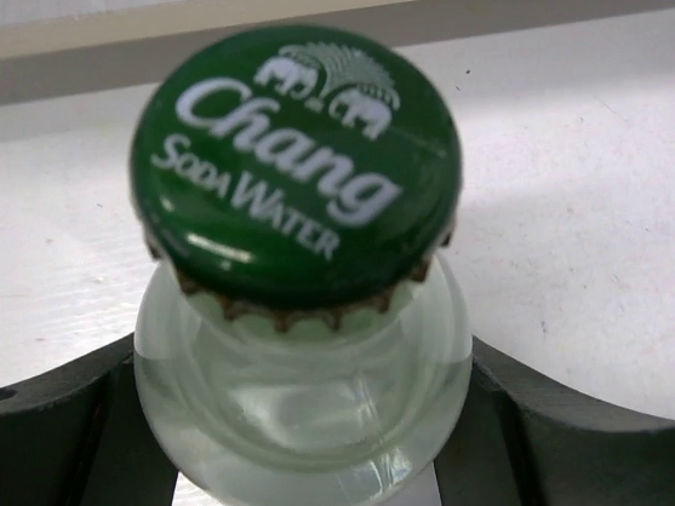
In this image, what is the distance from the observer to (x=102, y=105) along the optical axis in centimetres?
25.6

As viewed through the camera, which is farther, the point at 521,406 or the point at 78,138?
the point at 78,138

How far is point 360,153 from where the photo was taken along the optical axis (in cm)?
6.0

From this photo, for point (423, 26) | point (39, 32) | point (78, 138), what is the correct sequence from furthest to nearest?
1. point (423, 26)
2. point (78, 138)
3. point (39, 32)

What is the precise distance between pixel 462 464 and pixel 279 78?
0.084m

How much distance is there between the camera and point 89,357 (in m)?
0.096

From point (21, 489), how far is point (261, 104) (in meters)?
0.060

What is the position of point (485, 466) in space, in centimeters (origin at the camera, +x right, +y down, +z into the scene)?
(2.6, 3.8, 8.4)

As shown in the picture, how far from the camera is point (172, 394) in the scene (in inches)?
3.61

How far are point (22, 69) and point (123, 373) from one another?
0.832ft

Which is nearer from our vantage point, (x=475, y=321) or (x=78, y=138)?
(x=475, y=321)

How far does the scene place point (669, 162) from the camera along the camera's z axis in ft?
0.824

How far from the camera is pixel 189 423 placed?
89mm

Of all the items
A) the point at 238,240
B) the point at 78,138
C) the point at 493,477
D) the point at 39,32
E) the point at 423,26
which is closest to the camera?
the point at 238,240

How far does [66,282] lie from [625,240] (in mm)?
273

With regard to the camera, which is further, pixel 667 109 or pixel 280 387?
pixel 667 109

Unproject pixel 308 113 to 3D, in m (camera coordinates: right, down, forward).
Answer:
(-0.004, -0.018, 0.061)

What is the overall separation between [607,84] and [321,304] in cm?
27.9

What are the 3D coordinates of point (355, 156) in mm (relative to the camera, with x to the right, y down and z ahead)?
(2, -12, 59)

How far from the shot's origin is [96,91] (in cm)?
25.9

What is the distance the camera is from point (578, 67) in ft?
0.890

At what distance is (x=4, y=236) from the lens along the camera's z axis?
229mm

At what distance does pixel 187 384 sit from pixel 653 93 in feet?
0.966
